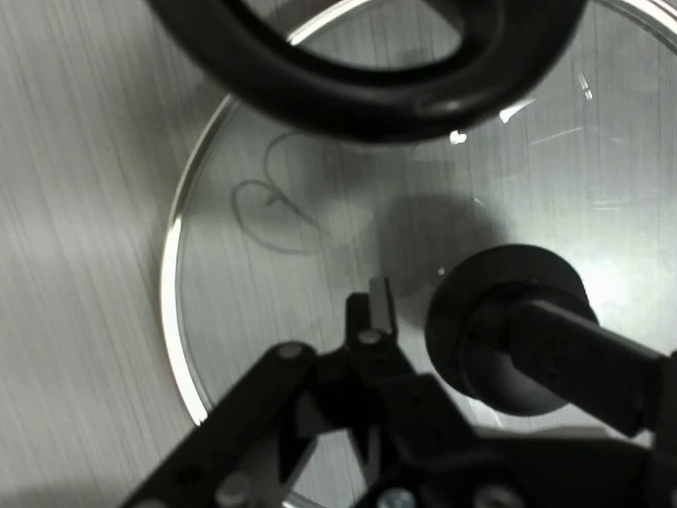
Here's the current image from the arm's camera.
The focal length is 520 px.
How far into the scene is point 672,319, counting from the camera? No need to be exact.
222 mm
Distance from point 326,370 to point 672,319? No need to be exact.
180 mm
How far off is point 461,77 from point 486,276? No need to be exact.
100 mm
i need the depth for point 326,370
No need to be exact.
121 mm
